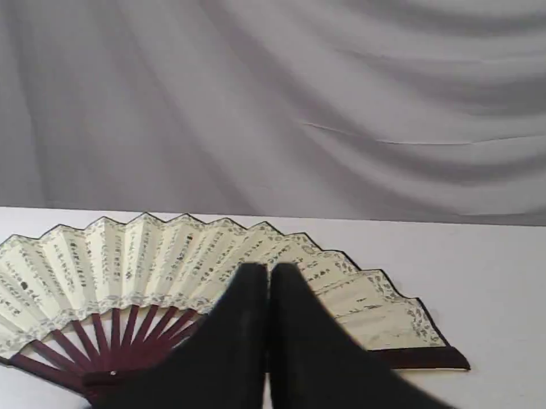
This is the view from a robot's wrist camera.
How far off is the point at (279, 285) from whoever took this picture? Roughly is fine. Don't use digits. four inches
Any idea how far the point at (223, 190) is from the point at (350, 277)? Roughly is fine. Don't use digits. thirty-eight inches
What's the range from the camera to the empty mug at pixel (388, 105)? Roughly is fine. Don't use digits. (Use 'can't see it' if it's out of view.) can't see it
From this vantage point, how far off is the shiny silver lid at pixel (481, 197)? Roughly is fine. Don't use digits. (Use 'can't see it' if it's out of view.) can't see it
